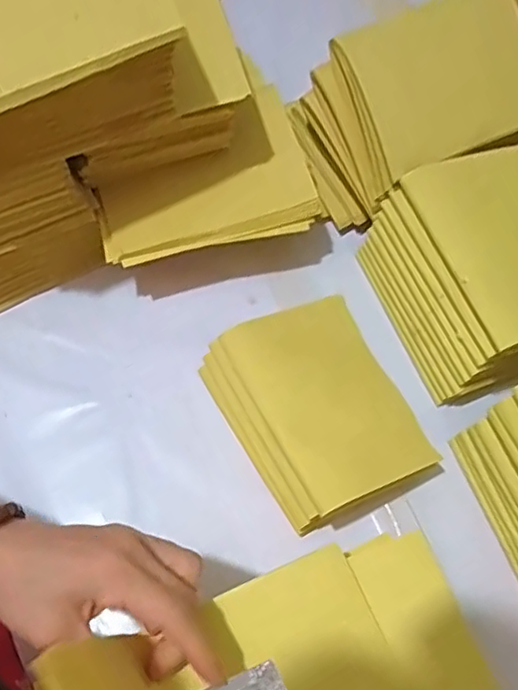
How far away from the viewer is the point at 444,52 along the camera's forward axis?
0.55 m

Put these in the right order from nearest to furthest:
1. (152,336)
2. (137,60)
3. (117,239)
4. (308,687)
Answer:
(308,687) → (137,60) → (117,239) → (152,336)

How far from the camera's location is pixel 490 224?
1.664ft

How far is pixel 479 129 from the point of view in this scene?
0.56m

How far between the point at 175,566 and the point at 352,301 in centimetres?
34.3

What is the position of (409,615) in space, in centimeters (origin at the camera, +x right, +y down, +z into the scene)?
(8.0, 14.4, 31.7)

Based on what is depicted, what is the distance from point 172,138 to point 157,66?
8.6cm

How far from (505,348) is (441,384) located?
7.1 cm

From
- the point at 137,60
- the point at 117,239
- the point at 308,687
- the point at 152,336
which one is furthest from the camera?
the point at 152,336

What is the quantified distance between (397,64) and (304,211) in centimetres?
12.7

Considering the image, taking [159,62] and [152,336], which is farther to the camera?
[152,336]

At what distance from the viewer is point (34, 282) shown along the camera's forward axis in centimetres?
54.7

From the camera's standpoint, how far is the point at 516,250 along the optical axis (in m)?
0.50

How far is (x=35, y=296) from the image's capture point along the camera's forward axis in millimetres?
559

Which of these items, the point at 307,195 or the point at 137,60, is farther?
the point at 307,195

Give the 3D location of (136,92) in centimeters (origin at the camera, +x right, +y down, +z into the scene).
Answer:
(-7.8, -15.1, 43.4)

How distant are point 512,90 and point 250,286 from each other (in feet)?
0.82

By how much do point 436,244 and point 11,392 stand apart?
358mm

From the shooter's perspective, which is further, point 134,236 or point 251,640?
point 134,236

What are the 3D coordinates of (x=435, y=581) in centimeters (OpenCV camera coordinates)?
(9.5, 12.9, 32.6)

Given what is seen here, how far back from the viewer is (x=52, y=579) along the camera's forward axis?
264 millimetres

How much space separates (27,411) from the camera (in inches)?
20.54

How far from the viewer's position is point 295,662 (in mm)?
309
